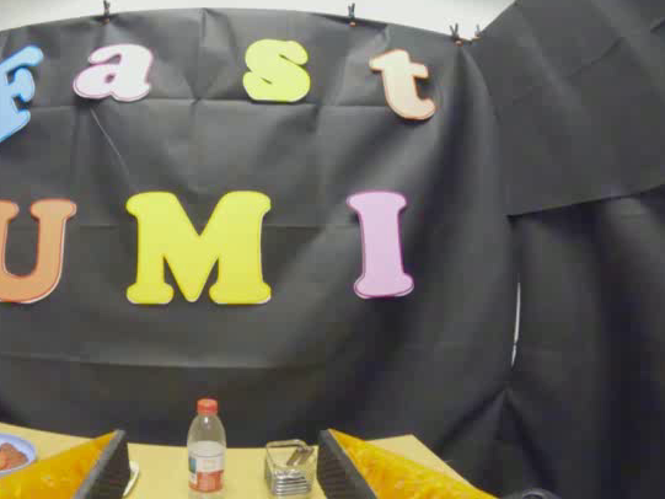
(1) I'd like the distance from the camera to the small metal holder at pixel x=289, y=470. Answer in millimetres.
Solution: 559 mm.
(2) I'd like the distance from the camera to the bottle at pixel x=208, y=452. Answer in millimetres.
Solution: 514 mm.
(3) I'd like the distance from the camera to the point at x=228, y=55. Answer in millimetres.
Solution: 980 mm.
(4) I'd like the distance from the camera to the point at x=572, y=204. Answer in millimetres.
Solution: 864 mm.
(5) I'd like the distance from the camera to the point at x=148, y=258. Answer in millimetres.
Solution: 872 mm.
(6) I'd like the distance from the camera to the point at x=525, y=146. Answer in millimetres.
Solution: 1001 mm.
